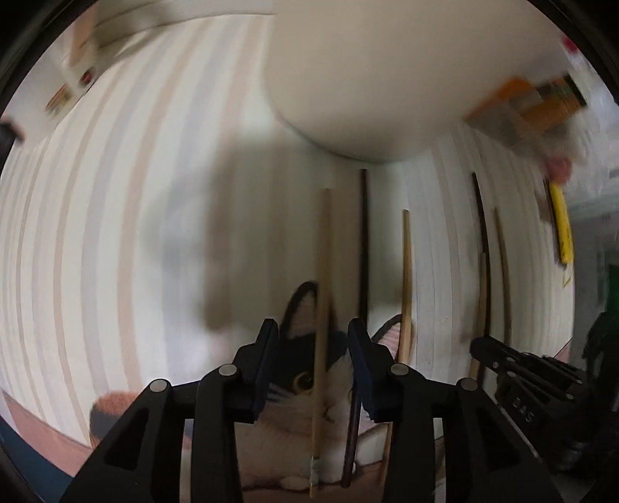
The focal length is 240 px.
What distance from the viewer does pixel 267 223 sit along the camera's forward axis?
0.507 feet

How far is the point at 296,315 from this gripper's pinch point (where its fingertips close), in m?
0.022

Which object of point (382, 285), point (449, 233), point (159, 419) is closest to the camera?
point (159, 419)

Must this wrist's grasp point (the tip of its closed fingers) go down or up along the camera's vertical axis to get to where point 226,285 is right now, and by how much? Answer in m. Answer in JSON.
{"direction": "up", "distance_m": 0.021}

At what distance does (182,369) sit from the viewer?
129 millimetres

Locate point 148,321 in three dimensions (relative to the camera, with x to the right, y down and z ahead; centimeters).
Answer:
(-10.9, 3.9, 12.8)

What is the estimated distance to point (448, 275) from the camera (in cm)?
18.5

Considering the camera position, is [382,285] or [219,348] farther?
[382,285]

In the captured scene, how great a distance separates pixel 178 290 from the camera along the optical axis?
136 millimetres

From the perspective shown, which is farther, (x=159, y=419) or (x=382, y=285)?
(x=382, y=285)

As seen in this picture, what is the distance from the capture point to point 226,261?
0.145 m

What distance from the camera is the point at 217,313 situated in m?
0.140

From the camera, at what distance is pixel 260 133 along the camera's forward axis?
16.1 cm

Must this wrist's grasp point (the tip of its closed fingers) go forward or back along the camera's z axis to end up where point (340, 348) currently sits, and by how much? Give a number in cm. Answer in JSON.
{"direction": "forward", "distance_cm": 2.2}

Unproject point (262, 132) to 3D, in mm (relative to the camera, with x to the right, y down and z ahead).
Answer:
(-38, -102, 162)

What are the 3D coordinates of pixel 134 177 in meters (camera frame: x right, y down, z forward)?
(-0.136, -0.066, 0.135)

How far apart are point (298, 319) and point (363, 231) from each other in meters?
0.079

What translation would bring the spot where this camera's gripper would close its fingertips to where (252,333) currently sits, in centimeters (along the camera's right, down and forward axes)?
(-3.7, 1.0, 1.3)

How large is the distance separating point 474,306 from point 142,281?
0.282 m

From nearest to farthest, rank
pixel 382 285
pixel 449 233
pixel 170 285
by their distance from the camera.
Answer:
pixel 170 285
pixel 382 285
pixel 449 233

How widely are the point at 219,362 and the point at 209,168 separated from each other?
13.4 centimetres

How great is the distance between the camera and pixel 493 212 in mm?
217

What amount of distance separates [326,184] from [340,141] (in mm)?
36

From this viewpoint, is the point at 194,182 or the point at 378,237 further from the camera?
the point at 378,237

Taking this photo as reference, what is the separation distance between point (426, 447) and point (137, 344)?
17.0 centimetres

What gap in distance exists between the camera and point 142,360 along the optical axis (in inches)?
4.81

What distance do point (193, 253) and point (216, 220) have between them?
0.027m
